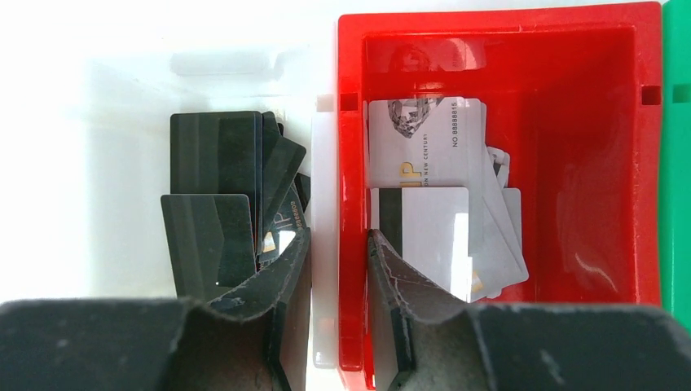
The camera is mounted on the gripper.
How far away from the viewer does the spot at (570, 216) sit? Measure in centimeters.
16.7 centimeters
Please report the distance between the lens and the spot at (477, 296). Measure in centimeters.
17.7 centimeters
What is the true 3D distance from the spot at (552, 276) to the spot at (477, 296)? Measure in centimeters.
4.2 centimeters
I want to know how far the spot at (684, 135) is from the camera. Measure in centimeters.
12.5 centimeters
Tell me if the spot at (405, 189) is beyond 10 centimeters from the camera. Return a boolean.
True
The spot at (671, 296) or the spot at (552, 276), which one's closer?
The spot at (671, 296)
I want to know how far the spot at (660, 268) is from the camera. Measure in centimeters.
12.7 centimeters
